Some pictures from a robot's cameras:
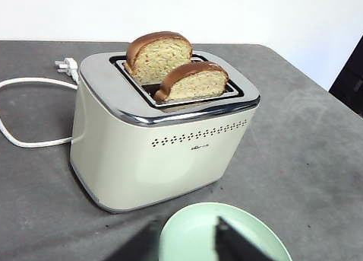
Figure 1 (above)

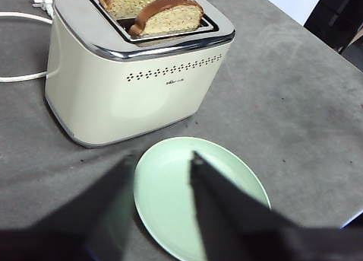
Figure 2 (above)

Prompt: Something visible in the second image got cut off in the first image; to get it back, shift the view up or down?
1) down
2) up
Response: 1)

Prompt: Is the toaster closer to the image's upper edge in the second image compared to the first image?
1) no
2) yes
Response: 2)

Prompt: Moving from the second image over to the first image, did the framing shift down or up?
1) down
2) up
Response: 2)

